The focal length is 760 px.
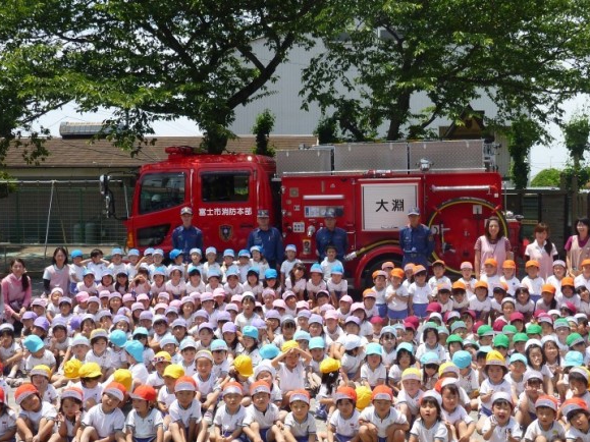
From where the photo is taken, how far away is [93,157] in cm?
2554

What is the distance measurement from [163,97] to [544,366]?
9.33 meters

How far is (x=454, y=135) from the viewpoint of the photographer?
55.5 ft

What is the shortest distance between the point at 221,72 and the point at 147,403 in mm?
11724

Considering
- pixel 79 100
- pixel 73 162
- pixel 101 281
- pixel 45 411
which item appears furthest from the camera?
pixel 73 162

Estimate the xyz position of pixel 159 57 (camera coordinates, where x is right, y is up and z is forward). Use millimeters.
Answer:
(-2963, 3578, 16606)

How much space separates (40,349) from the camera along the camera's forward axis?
28.8 feet

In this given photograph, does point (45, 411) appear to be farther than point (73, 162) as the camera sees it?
No

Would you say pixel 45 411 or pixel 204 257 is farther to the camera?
pixel 204 257

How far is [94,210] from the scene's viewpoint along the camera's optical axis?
68.0 ft

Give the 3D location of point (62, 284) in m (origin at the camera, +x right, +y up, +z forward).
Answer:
(-3.53, -0.97, 11.57)

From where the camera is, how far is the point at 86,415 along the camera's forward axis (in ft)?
22.4

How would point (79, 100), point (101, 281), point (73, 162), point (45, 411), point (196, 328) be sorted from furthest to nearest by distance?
point (73, 162) → point (79, 100) → point (101, 281) → point (196, 328) → point (45, 411)

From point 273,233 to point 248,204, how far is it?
916mm

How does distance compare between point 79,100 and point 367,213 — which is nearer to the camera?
point 367,213

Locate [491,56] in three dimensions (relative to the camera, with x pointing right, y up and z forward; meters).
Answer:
(4.02, 3.37, 15.36)

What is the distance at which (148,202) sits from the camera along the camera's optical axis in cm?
1298

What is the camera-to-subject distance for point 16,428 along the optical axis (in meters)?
6.80

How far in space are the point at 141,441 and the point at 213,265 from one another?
4803 mm

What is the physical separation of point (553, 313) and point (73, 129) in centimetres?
2211

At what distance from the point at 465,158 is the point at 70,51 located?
8.85m

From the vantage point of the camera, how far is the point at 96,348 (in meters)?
8.46

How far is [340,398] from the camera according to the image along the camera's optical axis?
670cm
